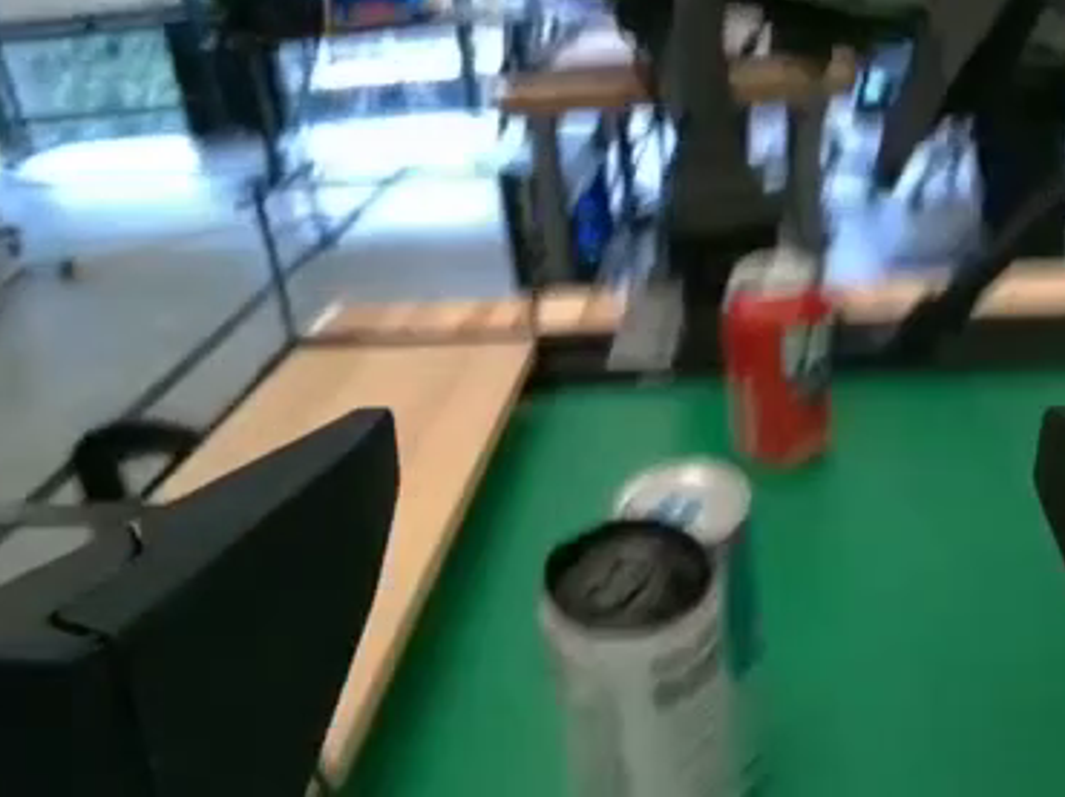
Q1. For moving the silver can at pixel (x=634, y=579) to the red can at pixel (x=775, y=312), state the direction in the image: up or down.
(A) up
(B) down
A1. A

Q2. is the red can at pixel (x=775, y=312) less than 4 cm across
(A) No
(B) Yes
A2. A

Q3. From the camera's point of view, does the silver can at pixel (x=634, y=579) need to move closer or farther to get to the red can at pixel (x=775, y=312)?
(A) closer
(B) farther
A3. B

Q4. Which side of the image should the red can at pixel (x=775, y=312) move toward to become horizontally centred?
(A) left
(B) right
A4. A

